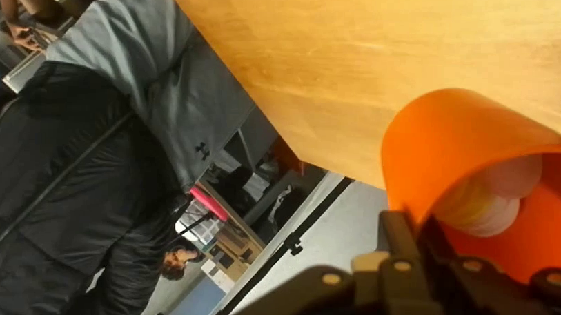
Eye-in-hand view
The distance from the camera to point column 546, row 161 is 19 cm.
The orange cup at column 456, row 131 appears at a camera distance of 16 cm.
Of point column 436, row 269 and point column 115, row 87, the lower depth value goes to point column 436, row 269.
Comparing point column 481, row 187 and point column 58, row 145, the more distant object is point column 58, row 145.
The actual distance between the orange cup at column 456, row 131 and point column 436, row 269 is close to 5 cm.
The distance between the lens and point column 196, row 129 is 107 cm.
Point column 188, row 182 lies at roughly 108 cm from the camera.
